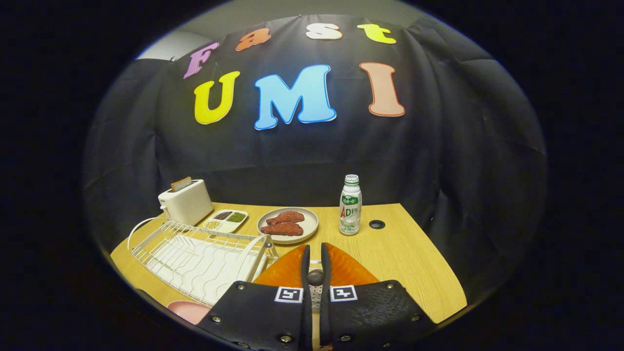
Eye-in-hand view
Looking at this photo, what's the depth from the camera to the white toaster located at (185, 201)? 439 millimetres or so.
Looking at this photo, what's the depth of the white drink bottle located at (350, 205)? 404 millimetres or so.
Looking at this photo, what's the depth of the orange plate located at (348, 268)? 94 millimetres or so.
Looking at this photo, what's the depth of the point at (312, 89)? 519 millimetres or so.
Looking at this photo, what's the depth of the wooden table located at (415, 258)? 296 millimetres or so.
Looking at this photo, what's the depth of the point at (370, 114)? 529 millimetres or so.
